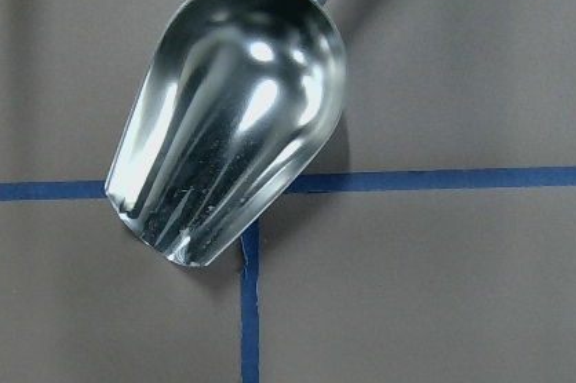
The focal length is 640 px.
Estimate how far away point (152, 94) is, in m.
0.321
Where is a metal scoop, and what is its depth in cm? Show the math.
Pixel: (243, 91)
Edges: (155, 56), (332, 130)
Apparent size = √((332 − 155)² + (130 − 56)²) = 192 px
Actual size ≈ 9.6 cm
Distance = focal length × actual size / apparent size = 640 × 9.6 / 192 = 32.0 cm
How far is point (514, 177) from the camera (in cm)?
33.1
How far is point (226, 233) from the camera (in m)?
0.326
